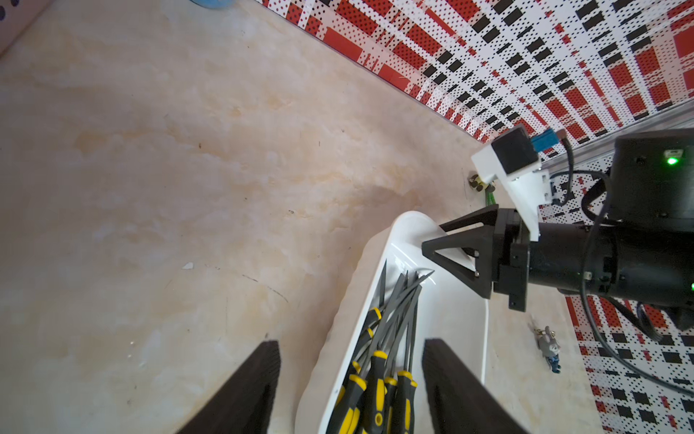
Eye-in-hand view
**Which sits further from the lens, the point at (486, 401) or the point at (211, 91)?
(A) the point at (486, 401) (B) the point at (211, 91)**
B

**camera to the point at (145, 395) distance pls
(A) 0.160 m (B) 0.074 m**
A

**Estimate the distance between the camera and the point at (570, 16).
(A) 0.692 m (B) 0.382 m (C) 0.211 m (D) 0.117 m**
B

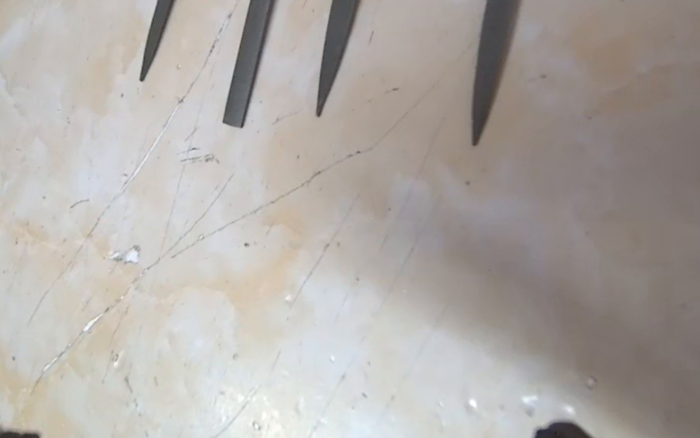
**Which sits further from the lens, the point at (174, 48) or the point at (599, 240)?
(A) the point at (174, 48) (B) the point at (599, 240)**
A

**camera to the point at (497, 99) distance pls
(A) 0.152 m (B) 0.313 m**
A

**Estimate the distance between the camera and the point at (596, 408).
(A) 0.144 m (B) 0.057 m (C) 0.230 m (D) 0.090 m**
A

